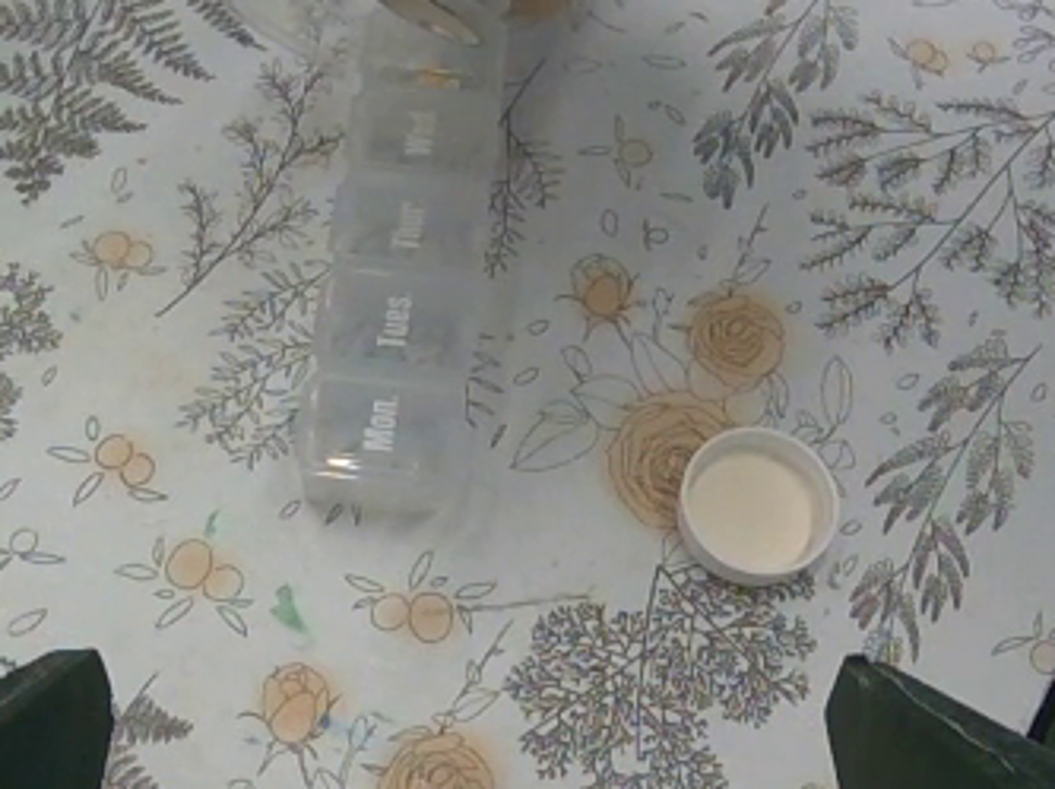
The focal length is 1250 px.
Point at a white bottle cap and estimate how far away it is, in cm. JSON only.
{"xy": [755, 508], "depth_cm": 32.0}
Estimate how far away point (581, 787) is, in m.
0.294
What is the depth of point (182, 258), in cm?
33.6
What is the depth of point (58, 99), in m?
0.351
